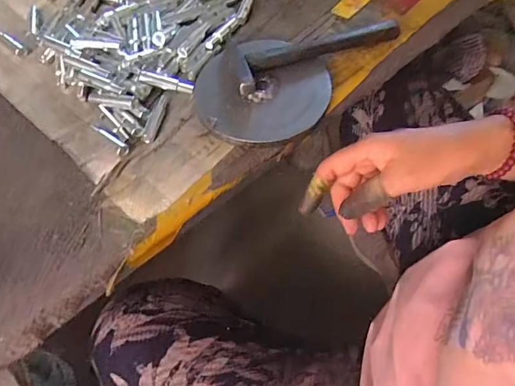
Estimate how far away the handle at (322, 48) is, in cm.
42.3
